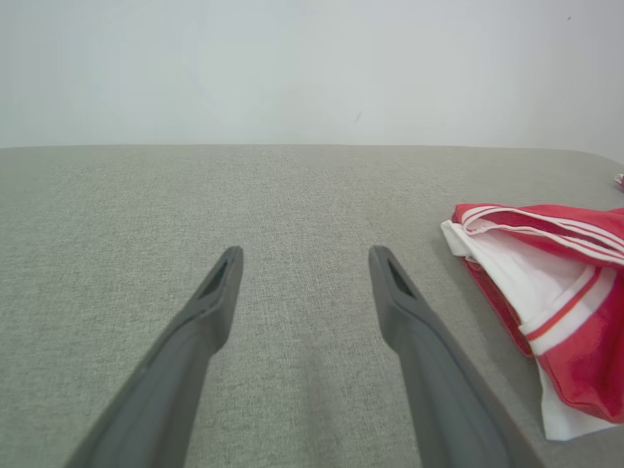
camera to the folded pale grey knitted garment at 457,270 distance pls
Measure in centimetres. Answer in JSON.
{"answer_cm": null}
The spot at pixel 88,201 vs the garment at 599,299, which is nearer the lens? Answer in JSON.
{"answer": "garment at 599,299"}
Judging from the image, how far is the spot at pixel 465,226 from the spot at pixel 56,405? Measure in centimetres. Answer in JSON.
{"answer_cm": 25.7}
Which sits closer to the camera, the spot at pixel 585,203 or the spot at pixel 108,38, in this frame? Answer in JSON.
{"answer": "spot at pixel 585,203"}
